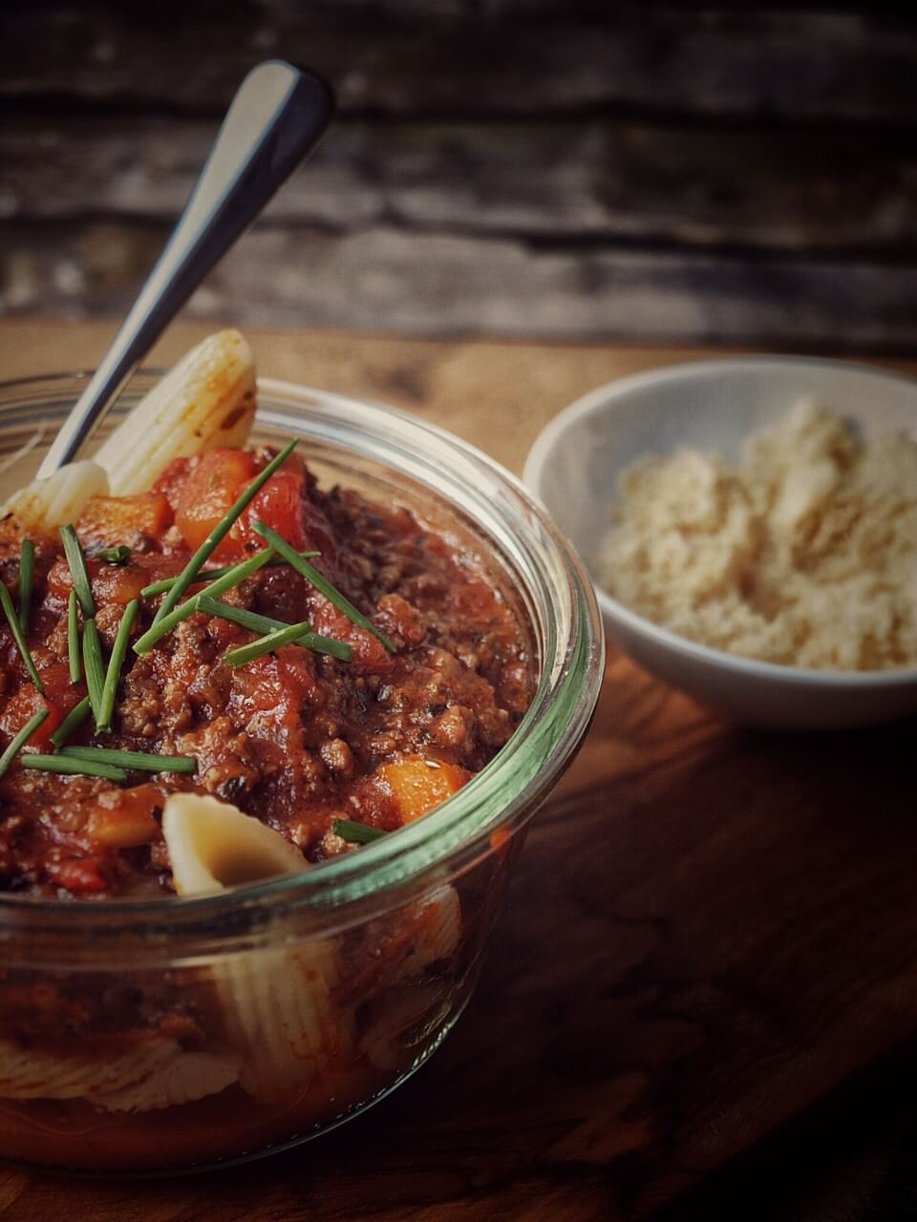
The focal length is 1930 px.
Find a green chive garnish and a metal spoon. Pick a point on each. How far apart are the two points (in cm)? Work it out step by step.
Green chive garnish: at (222, 533), depth: about 26.9 cm
Metal spoon: at (206, 225), depth: about 30.2 cm
Gap across the image: about 5.0 cm
Depth gap = 30.2 - 26.9 = 3.3 cm
Distance = sqrt(gap across the image^2 + depth gap^2) = sqrt(5.0^2 + 3.3^2) = 6.0 cm
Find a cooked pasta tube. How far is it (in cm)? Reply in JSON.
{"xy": [263, 977], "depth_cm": 23.1}
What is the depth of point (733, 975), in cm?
29.2
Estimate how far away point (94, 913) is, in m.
0.223
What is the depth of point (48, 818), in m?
0.244
